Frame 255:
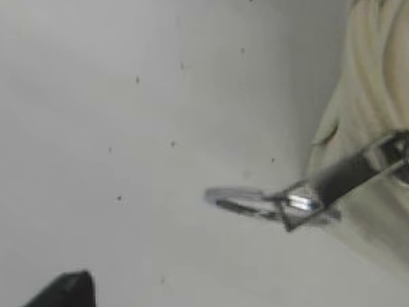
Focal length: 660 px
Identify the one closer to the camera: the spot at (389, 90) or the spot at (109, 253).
The spot at (389, 90)
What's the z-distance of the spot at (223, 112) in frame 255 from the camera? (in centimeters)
26.3 cm
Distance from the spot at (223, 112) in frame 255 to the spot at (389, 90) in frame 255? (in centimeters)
13.6 cm
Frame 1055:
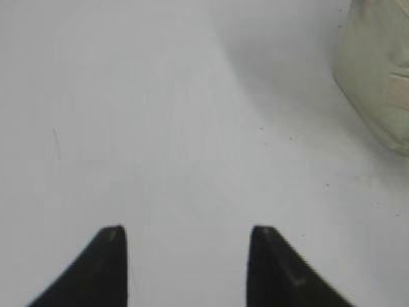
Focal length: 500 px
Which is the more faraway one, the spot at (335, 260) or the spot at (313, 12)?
The spot at (313, 12)
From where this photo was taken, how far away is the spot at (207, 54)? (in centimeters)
52.9 cm
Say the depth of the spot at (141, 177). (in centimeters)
42.4 cm
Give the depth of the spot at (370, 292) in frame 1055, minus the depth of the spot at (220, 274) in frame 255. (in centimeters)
11.5 cm
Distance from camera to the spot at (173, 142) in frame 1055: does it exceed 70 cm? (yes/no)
No
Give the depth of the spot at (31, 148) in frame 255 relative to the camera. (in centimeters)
26.5 cm
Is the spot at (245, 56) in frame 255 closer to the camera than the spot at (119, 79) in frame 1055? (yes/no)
Yes
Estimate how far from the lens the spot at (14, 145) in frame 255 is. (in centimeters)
26.6 cm
